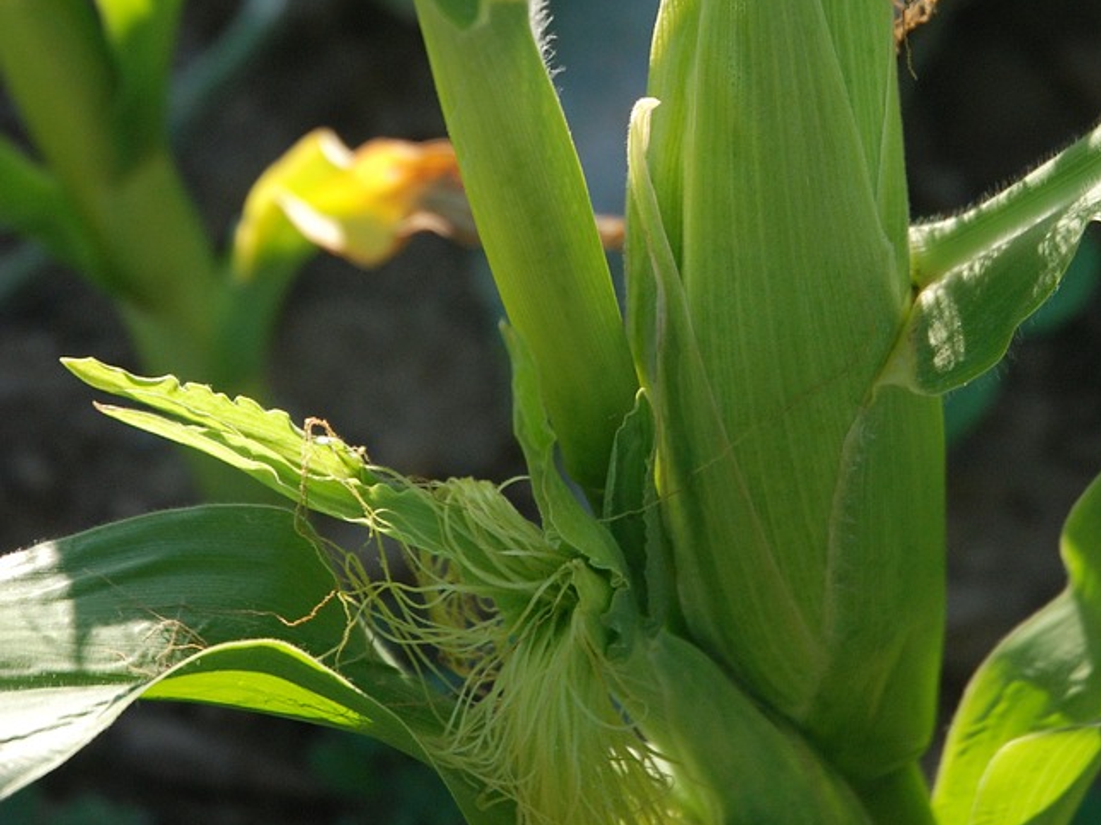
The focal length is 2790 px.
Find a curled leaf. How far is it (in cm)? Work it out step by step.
Location: (353, 200)
Edge pixels: (241, 217), (460, 185)
Span in the image = sqrt((460 - 241)^2 + (217 - 185)^2) = 221 px
Actual span: about 5.5 cm
Depth = focal length * actual span / span in the image = 2790 * 5.5 / 221 = 69.4 cm
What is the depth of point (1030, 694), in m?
0.56
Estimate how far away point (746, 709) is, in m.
0.50
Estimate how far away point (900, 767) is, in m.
0.54
